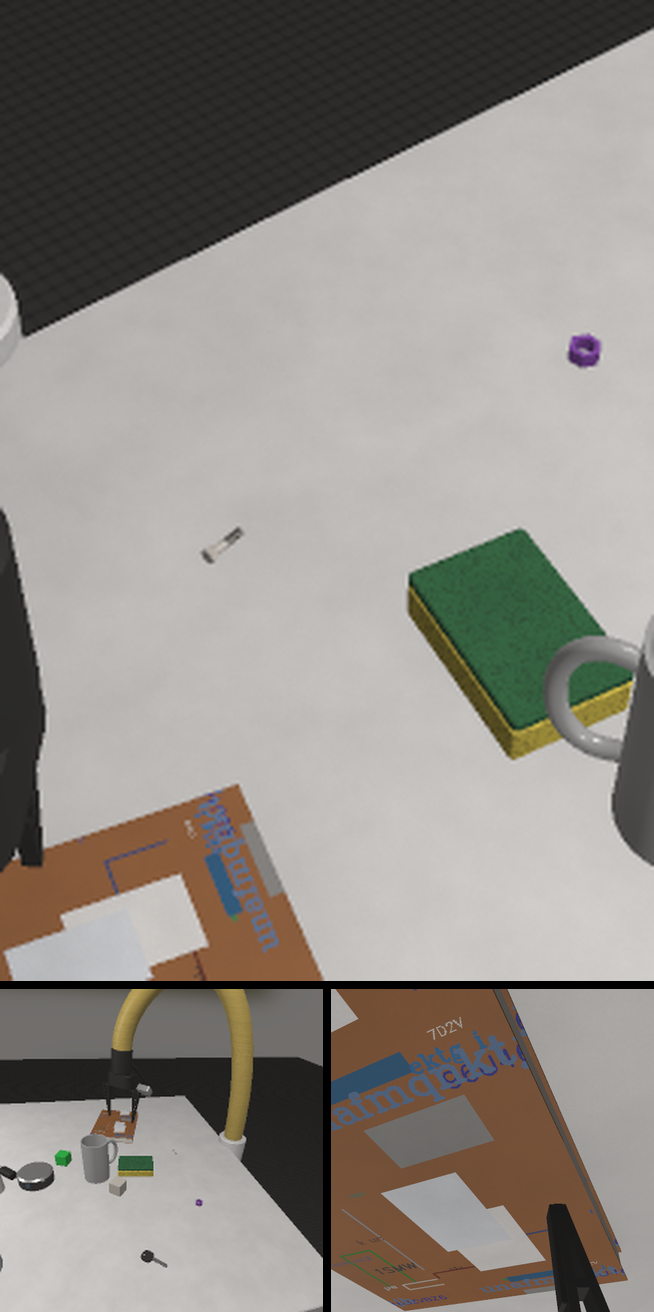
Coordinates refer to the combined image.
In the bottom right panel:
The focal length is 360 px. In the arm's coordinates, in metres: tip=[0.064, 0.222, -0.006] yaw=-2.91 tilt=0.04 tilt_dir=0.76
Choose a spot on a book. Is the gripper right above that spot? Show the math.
Book: pixel (423, 1146)
Going straight down, the gripper lands at: (422, 1182)
Gap right in the picture: about 0.002 m
Gap up in the picture: about 0.019 m
Picture right, in the arm's axes = (cos(yaw), sin(yaw)) = (cos(-2.91), sin(-2.91)) = (-0.973, -0.230)
Picture up, in the arm's axes = (-sin(yaw), cos(yaw)) = (0.230, -0.973)
Move = gap right * picture right + gap up * picture up = 0.002 * (-0.973, -0.230) + 0.019 * (0.230, -0.973) = (0.002, -0.019) m
Target = tip + move = (0.064, 0.222) + (0.002, -0.019) = (0.066, 0.203) m
Distance to move = sqrt(0.002^2 + (-0.019)^2) = 0.019 m
Lined up (within 0.02 m)? 0.019 < 0.02, so yes
